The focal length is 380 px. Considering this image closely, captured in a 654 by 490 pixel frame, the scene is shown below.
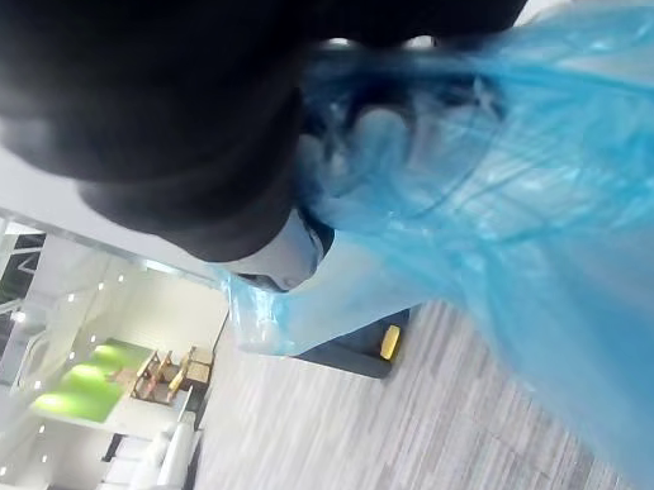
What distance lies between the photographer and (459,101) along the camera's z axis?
0.092 m

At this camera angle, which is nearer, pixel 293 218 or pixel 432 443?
pixel 293 218

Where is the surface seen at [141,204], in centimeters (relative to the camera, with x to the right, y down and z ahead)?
(-3.1, -0.7, 6.4)

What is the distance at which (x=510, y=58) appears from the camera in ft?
0.332

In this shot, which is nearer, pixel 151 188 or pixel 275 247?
pixel 151 188

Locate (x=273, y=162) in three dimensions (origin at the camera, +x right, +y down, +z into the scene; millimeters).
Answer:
(-10, -15, 69)

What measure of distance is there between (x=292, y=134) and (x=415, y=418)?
1.199 meters

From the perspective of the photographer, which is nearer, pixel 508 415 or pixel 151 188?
pixel 151 188

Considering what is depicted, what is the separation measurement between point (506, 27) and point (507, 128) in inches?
1.70

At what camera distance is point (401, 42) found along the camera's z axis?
0.075 metres

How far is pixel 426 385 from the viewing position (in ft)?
3.686

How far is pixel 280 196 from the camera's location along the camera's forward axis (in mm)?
76

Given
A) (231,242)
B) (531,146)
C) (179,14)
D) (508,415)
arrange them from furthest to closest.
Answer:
(508,415) → (531,146) → (231,242) → (179,14)

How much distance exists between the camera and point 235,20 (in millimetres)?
46

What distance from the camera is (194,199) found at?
64 millimetres

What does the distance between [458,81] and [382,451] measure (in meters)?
1.331

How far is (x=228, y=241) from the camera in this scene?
3.21 inches

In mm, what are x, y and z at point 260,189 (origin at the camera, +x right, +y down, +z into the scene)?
(-12, -10, 70)

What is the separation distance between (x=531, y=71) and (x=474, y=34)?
38 millimetres

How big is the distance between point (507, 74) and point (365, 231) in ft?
0.191

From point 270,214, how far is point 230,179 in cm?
1.5

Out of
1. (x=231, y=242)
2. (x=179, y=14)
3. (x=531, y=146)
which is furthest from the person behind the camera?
(x=531, y=146)

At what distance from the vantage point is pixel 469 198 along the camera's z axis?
0.374 ft
